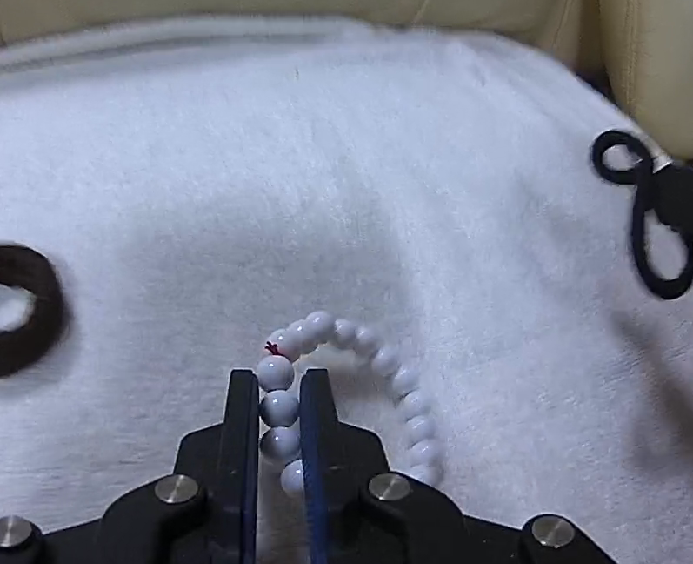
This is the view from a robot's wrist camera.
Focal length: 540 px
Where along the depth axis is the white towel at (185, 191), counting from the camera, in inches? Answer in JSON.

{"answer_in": 7.2}

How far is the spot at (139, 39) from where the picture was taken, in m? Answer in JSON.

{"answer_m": 0.241}

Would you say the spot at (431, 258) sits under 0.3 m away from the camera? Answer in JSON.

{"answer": true}

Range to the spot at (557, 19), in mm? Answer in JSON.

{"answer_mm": 479}

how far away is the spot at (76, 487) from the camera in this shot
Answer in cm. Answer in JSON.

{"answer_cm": 11.3}

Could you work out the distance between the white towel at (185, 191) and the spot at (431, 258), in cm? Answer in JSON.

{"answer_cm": 9.3}

